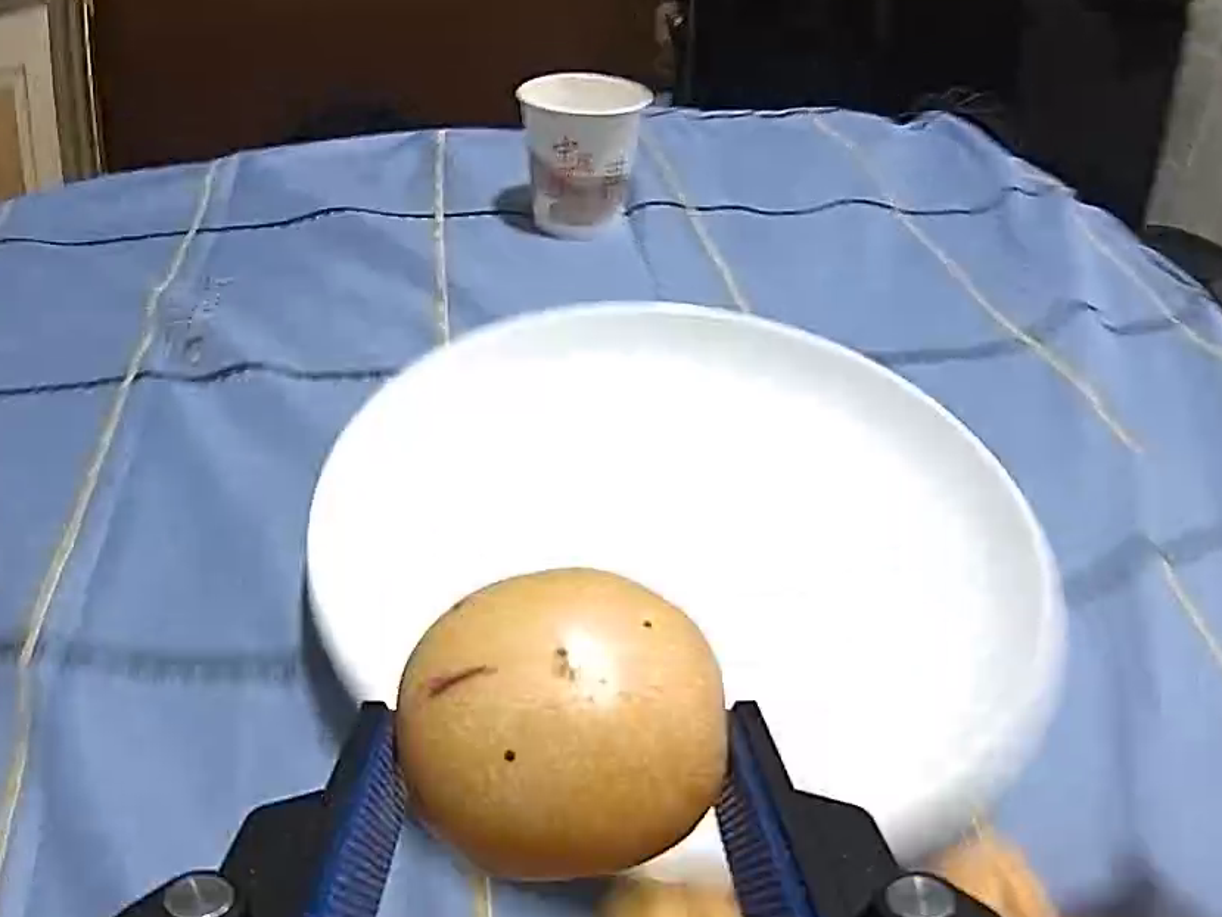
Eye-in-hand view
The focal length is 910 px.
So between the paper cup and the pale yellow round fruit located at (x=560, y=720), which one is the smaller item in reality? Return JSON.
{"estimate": "pale yellow round fruit"}

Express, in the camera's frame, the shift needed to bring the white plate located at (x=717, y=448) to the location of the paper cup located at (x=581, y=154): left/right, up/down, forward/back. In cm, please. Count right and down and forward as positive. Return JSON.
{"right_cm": -5.2, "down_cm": -16.9, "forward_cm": 10.4}

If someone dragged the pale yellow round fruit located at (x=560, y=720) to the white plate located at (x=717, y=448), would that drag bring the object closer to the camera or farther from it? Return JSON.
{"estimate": "farther"}

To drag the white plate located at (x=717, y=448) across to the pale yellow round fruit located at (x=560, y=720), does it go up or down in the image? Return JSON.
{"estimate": "down"}

